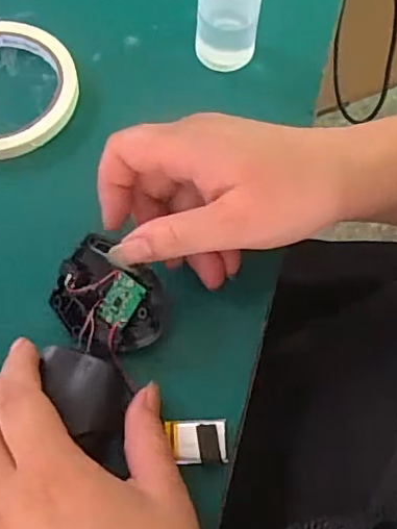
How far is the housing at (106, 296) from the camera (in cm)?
30.3
